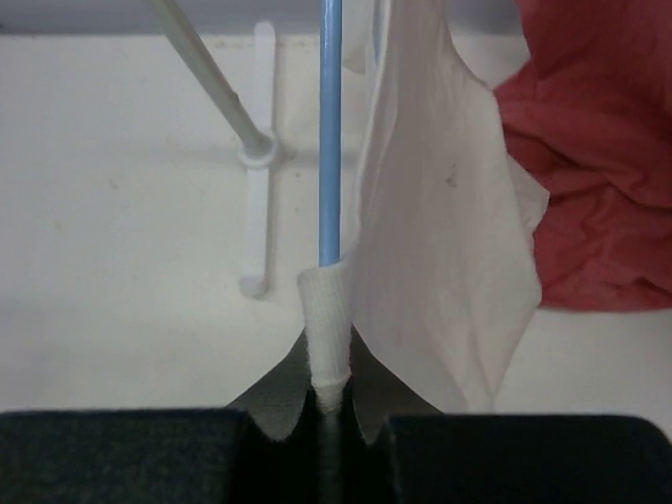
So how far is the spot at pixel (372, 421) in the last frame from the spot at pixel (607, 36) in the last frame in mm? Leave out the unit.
547

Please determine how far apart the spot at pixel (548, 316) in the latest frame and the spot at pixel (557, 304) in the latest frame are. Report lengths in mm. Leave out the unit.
18

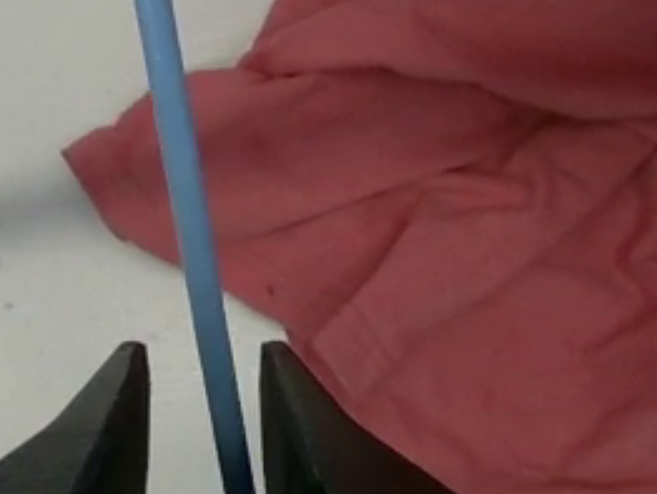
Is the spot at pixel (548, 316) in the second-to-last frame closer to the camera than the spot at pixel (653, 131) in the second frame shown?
no

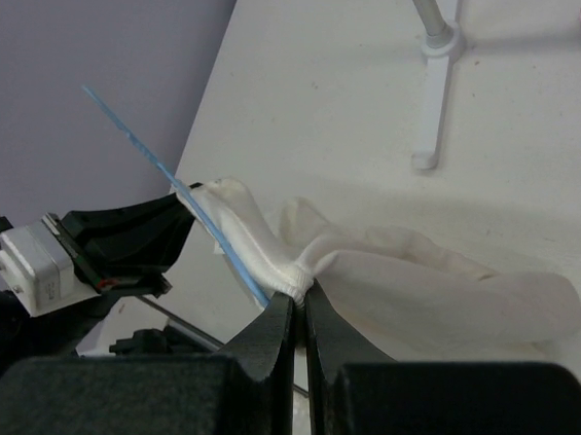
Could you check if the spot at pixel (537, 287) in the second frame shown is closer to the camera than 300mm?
no

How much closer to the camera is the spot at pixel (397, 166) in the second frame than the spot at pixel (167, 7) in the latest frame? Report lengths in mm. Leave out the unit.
431

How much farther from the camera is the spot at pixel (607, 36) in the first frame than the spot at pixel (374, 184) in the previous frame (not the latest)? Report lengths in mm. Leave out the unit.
70

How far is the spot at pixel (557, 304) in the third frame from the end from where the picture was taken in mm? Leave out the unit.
519

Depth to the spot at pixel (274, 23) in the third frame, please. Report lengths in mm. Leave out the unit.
813

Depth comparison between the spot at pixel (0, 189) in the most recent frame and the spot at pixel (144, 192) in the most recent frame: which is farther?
spot at pixel (144, 192) in the most recent frame

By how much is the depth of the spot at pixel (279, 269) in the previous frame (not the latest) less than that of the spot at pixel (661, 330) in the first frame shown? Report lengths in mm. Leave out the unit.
84

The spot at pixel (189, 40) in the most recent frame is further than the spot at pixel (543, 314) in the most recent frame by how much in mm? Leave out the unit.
520

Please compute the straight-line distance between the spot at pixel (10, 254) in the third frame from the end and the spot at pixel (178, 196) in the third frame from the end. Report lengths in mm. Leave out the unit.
261

